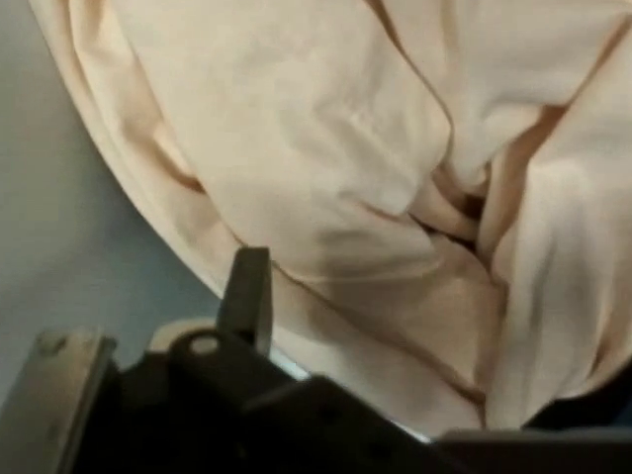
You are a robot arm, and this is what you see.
distance from camera to the spot at (104, 91)? Answer: 19.6 centimeters.
What's the depth to the pink cloth near (324, 89)? Answer: 17.4 centimeters.
Is the camera closer to the spot at (67, 424) than to the spot at (241, 148)? Return a boolean. Answer: True
Distance of the spot at (67, 424) relative to the pink cloth near (324, 89)? Answer: 10.5 centimeters.
How far does the spot at (2, 166) lie from the point of view of this shot? Answer: 18.7 centimeters.
